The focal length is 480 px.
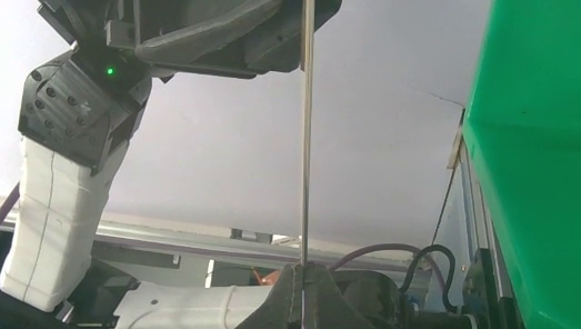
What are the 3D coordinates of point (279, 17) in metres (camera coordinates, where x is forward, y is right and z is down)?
(0.188, -0.004, -0.055)

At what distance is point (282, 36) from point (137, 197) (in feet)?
2.291

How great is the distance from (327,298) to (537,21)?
163 millimetres

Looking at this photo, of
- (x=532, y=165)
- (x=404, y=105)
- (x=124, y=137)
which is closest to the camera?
(x=532, y=165)

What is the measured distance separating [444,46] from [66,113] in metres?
0.424

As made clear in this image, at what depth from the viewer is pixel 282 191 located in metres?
0.763

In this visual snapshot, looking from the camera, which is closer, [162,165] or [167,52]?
[167,52]

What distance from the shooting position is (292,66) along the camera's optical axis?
21.2cm

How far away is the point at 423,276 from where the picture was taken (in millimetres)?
698

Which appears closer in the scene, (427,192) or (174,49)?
(174,49)

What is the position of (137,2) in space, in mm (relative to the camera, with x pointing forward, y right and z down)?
(204, -62, -65)

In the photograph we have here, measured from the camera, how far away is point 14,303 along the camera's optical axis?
0.422 metres

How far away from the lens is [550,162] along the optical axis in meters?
0.183

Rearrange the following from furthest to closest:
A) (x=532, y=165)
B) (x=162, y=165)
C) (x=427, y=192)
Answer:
(x=162, y=165) → (x=427, y=192) → (x=532, y=165)

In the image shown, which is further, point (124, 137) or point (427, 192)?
point (427, 192)

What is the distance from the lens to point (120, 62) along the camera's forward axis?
31.2 centimetres

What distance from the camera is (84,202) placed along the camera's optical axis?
1.194ft

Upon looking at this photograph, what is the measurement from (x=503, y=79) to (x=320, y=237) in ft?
2.035

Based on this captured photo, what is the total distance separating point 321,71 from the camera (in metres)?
0.621

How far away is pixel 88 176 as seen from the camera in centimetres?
34.6

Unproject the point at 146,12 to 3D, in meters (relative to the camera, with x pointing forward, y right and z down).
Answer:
(0.200, -0.057, -0.060)

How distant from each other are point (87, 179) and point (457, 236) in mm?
433

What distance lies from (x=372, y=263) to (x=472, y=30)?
15.42 inches
